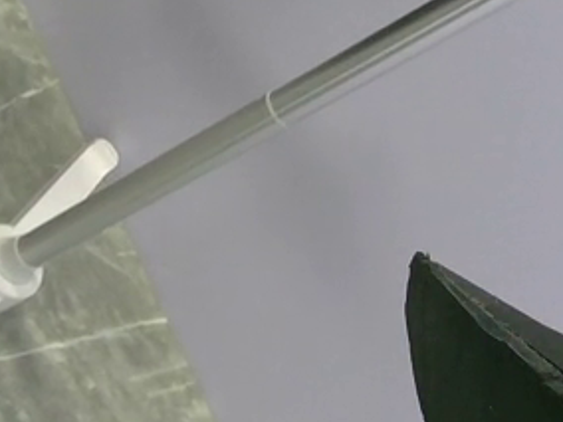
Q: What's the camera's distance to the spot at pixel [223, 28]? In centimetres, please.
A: The spot at pixel [223, 28] sits about 65.3 centimetres away.
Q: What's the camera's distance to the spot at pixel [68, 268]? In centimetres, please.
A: The spot at pixel [68, 268] sits about 62.4 centimetres away.
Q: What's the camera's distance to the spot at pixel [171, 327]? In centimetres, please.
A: The spot at pixel [171, 327] sits about 72.8 centimetres away.
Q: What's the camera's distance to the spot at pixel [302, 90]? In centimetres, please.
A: The spot at pixel [302, 90] sits about 42.5 centimetres away.
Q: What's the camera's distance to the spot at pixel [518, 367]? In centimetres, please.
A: The spot at pixel [518, 367] sits about 9.8 centimetres away.
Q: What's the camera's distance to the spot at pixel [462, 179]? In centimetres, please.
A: The spot at pixel [462, 179] sits about 62.4 centimetres away.
